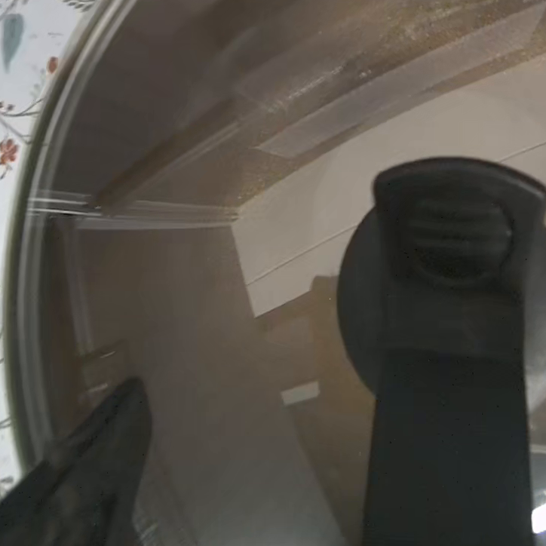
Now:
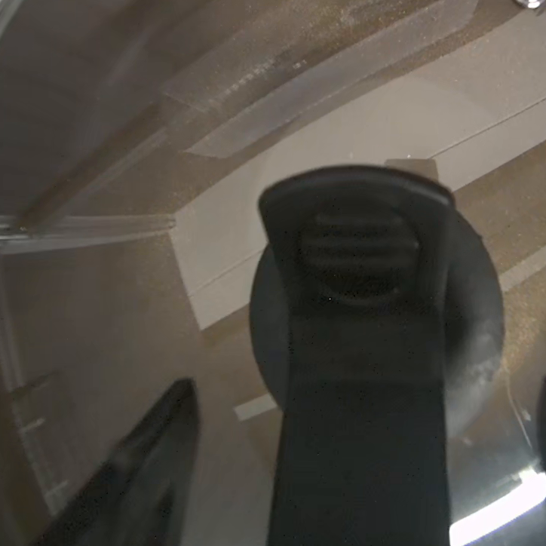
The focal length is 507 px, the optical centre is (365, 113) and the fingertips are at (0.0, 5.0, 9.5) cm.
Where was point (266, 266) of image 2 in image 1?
[363, 245]
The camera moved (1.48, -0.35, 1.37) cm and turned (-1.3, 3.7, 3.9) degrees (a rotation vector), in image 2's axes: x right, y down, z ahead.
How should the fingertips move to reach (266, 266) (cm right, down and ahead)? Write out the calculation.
In image 1: (363, 245)
Lens distortion: small
Without the rotation = (363, 245) rotated by (1.3, -3.7, -3.9) degrees = (339, 234)
Shift in x = 339 − 266 = 73 px
Pixels from centre = 339 − 365 = -26 px
Depth = (focal length × move right − pixels from centre × move ahead) / shift = (507 × 1.48 − (-26) × 1.37) / 73 = (750.36 − (-35.62)) / 73 = 785.98 / 73 = 10.8 cm
Right of the camera ≈ -2.1 cm
Down from the camera ≈ 3.0 cm
From the fingertips = (right, down, depth) − fingertips = (-2.1, 3.0, 10.8) − (0.0, 5.0, 9.5) = (-2.1, -2.0, 1.3) cm
Between the fingers? no
